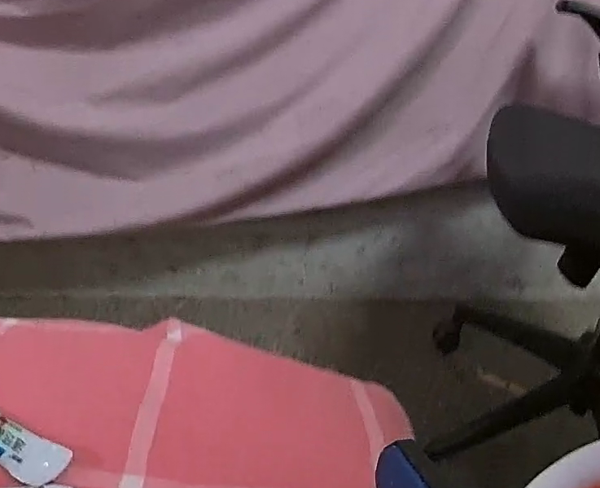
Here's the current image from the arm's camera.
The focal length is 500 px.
The surface at column 573, row 245 appears at a camera distance of 47cm.
The distance from the camera to the surface at column 396, row 96 is 87cm.
The estimated depth of the surface at column 330, row 266 from the camera is 109cm.
In this photo, of the surface at column 330, row 218 and the surface at column 79, row 183, the more distant one is the surface at column 330, row 218.
The distance between the lens and the surface at column 76, row 41 is 77cm.
The distance from the camera to the surface at column 478, row 374 comes out to 93cm.
